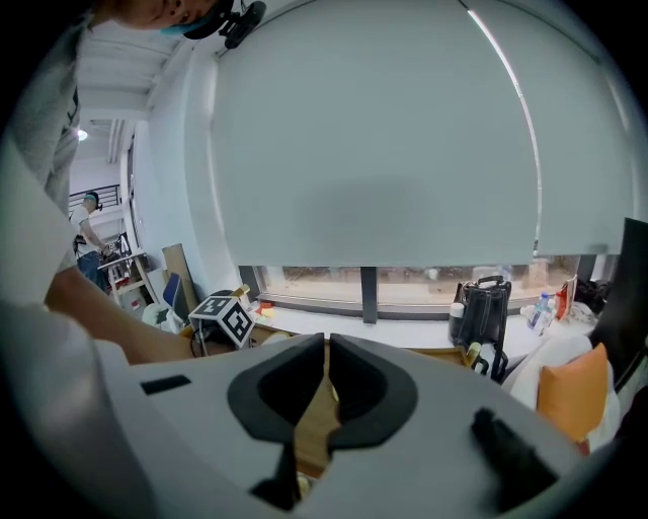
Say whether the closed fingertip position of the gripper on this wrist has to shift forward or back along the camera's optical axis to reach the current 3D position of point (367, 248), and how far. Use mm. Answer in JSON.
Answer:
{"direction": "forward", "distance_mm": 521}

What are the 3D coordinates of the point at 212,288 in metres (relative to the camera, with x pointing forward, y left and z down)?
(0.861, 0.762, 0.184)

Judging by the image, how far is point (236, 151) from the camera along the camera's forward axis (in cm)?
68.3

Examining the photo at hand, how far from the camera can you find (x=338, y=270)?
3.328ft

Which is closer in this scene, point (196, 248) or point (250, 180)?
point (250, 180)

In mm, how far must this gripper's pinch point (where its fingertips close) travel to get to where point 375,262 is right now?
571

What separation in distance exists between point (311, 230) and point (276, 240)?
8.34 inches

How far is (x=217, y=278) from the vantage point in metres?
0.890

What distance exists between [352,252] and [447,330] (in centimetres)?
64.4

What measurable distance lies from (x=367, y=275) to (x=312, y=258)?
27.5 cm

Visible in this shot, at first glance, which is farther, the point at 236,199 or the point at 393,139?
the point at 236,199

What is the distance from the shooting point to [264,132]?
59.8 centimetres

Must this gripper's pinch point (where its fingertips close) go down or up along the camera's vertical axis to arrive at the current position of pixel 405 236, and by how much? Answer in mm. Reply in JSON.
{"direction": "up", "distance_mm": 146}

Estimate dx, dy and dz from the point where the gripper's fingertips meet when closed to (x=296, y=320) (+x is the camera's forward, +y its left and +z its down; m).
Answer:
(0.815, 0.192, 0.330)

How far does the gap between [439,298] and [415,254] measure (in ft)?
1.583

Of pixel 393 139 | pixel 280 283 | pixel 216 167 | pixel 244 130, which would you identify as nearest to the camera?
pixel 393 139

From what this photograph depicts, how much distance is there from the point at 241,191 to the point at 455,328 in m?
1.292

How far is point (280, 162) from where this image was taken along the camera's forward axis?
625mm

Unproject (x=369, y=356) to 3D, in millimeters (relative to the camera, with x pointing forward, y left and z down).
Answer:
(72, -22, 51)

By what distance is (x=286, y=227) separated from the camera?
72.7 centimetres

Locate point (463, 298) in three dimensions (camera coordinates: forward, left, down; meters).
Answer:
(0.524, -0.588, 0.165)

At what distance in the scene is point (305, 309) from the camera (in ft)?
3.296

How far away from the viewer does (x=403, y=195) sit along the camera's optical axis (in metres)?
0.513

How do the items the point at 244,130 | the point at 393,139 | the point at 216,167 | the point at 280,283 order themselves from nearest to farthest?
1. the point at 393,139
2. the point at 244,130
3. the point at 216,167
4. the point at 280,283

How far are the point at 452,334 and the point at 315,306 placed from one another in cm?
77.7

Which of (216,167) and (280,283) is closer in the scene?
(216,167)

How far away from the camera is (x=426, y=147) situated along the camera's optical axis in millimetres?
424
